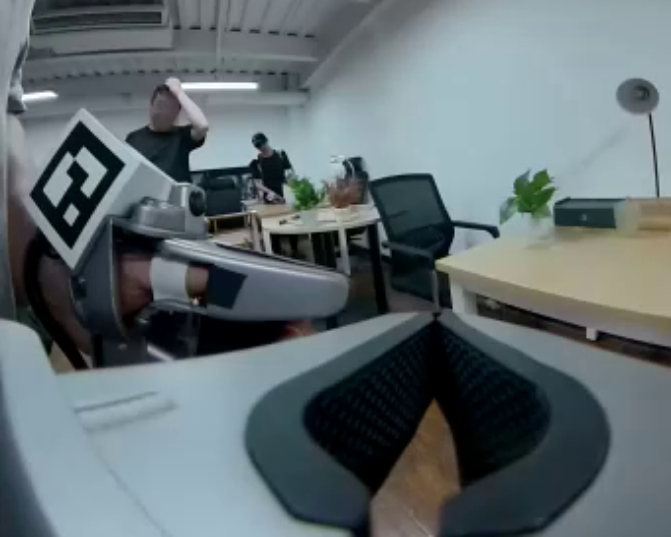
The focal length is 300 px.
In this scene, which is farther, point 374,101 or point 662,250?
point 374,101

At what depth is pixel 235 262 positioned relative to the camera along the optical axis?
15.0cm

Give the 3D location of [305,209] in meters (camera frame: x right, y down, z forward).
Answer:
(-0.161, -0.300, 1.592)

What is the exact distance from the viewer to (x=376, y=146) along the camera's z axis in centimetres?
275.6

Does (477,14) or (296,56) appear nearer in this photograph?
(477,14)

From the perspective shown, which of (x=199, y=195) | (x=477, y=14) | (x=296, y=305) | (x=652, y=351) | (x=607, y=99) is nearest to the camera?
(x=296, y=305)

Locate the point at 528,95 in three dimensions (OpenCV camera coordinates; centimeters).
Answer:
(97.0, -86.8, 112.7)

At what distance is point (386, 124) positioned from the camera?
8.167 ft

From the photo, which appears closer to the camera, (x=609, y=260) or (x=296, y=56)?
(x=609, y=260)

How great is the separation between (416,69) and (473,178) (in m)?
1.031

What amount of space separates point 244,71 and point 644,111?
17.800 ft

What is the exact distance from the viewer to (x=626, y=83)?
46.3cm

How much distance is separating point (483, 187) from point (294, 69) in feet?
13.973

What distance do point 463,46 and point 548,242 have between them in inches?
60.33

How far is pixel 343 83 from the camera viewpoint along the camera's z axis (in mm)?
3120

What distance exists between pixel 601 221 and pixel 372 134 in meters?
2.478

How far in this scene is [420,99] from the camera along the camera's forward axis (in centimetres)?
195.2

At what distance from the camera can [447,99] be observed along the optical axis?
1687 millimetres

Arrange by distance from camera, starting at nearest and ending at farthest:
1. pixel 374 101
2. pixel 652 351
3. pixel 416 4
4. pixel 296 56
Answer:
pixel 652 351, pixel 416 4, pixel 374 101, pixel 296 56

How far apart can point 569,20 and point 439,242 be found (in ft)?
4.547

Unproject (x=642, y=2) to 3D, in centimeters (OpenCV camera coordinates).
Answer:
(116.4, -99.4, 42.5)

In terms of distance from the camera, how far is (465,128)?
5.342 feet

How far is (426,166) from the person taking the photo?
6.959 feet
